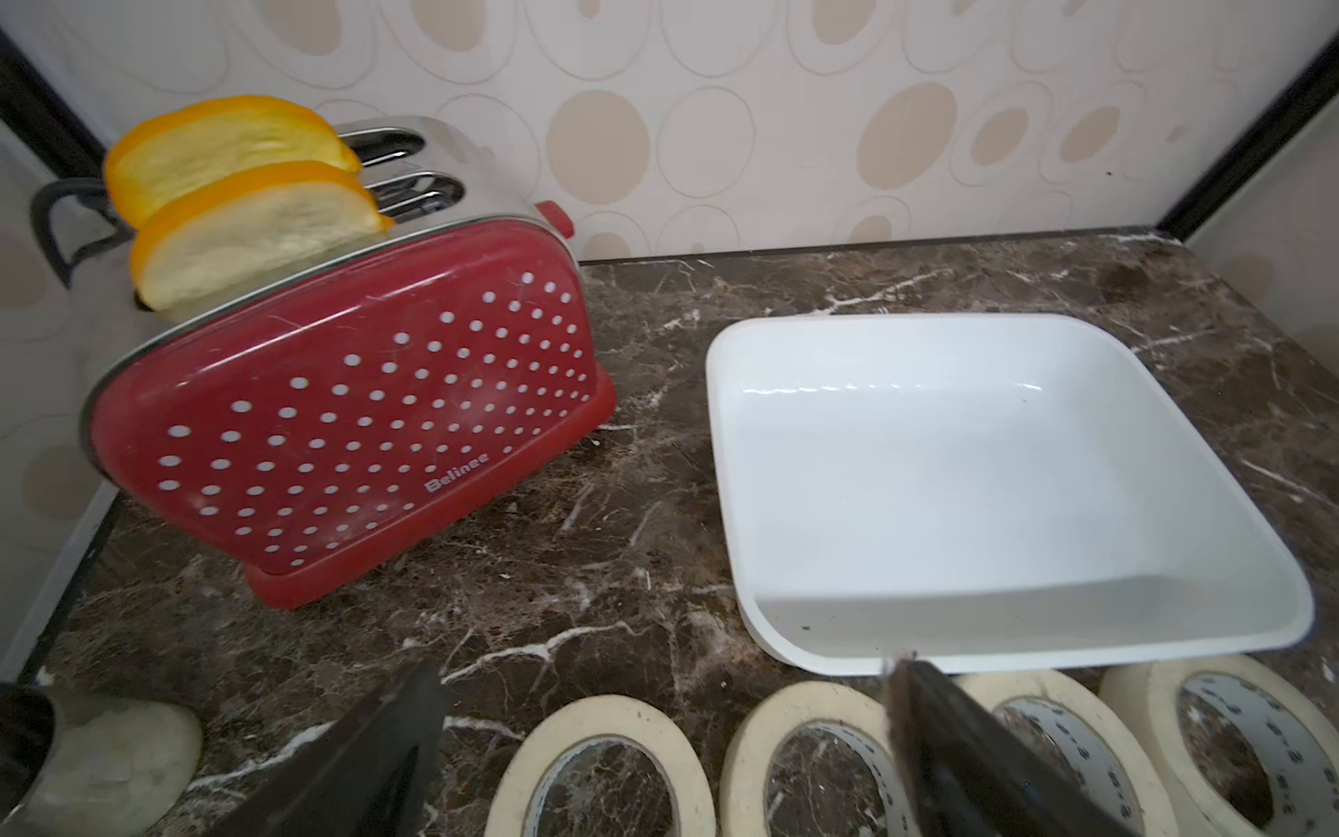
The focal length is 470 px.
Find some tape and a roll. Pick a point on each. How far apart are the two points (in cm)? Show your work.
Tape: pixel (602, 719), depth ≈ 26.1 cm
Roll: pixel (1104, 754), depth ≈ 26.6 cm
Difference across the image ≈ 28.5 cm
Depth difference = 26.6 - 26.1 = 0.5 cm
Distance = √(difference across the image² + depth difference²) = √(28.5² + 0.5²) = 28.5 cm
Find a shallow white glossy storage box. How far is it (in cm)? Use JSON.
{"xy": [983, 507], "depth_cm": 37.7}
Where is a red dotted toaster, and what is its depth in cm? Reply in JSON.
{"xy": [346, 399], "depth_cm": 23.9}
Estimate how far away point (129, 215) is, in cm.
21.2
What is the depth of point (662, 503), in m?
0.373
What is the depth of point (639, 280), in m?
0.515
